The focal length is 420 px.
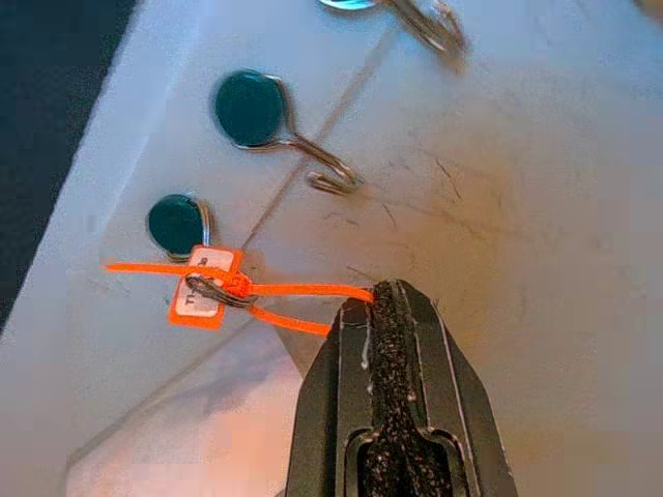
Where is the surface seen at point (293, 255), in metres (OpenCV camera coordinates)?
(-0.012, 0.002, 0.123)

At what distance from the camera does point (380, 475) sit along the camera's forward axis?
63 millimetres

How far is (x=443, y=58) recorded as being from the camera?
99 mm

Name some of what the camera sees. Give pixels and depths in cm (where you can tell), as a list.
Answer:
- orange zip tie (295, 290)
- small orange tag (202, 300): 11.8 cm

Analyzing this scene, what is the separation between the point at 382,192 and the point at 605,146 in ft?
0.183

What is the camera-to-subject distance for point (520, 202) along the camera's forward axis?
0.111 meters

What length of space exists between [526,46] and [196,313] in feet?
0.353

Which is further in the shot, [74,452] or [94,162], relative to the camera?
[74,452]

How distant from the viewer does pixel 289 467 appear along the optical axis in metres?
0.063

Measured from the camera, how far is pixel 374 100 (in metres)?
0.104

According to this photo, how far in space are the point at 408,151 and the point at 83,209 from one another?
0.095 m

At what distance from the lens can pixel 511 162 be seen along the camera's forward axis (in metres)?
0.108

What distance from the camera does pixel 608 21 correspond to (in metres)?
0.094

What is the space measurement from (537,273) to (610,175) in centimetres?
3.1

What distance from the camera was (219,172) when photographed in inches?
4.54

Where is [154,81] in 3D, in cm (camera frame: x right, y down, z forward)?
(-4.7, -4.2, 10.7)

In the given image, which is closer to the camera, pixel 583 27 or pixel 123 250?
pixel 583 27

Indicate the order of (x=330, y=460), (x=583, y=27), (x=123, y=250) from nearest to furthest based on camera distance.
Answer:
(x=330, y=460), (x=583, y=27), (x=123, y=250)
